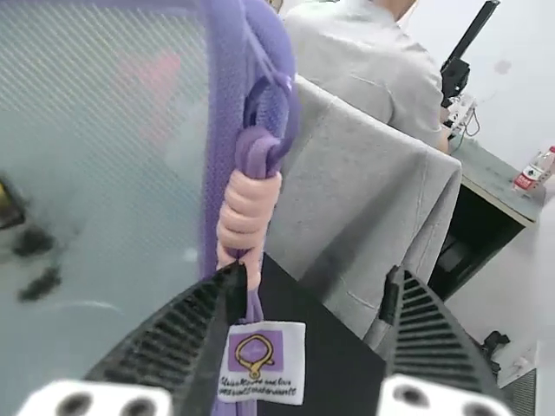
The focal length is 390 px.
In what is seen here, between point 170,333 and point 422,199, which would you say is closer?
point 170,333

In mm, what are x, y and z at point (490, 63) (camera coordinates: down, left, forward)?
(-618, -958, 1729)

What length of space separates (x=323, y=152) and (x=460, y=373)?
0.612 m

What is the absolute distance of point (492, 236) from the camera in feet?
5.165

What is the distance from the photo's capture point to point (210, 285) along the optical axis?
116 mm

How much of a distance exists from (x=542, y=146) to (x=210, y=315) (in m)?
1.902

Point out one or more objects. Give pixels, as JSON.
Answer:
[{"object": "white label", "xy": [259, 362]}]

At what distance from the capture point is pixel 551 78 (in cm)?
157.3

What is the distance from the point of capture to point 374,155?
0.651m

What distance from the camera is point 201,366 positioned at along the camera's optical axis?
9.5cm

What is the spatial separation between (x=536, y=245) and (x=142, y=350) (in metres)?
1.752

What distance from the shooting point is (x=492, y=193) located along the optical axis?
54.19 inches

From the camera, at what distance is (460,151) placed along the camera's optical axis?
157.6cm

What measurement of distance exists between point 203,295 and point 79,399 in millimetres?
41

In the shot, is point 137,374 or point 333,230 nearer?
point 137,374

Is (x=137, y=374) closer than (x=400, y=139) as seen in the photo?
Yes

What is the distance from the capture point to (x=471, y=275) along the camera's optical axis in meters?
1.638

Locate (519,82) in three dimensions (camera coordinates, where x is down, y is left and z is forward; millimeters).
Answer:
(-514, -1043, 1661)
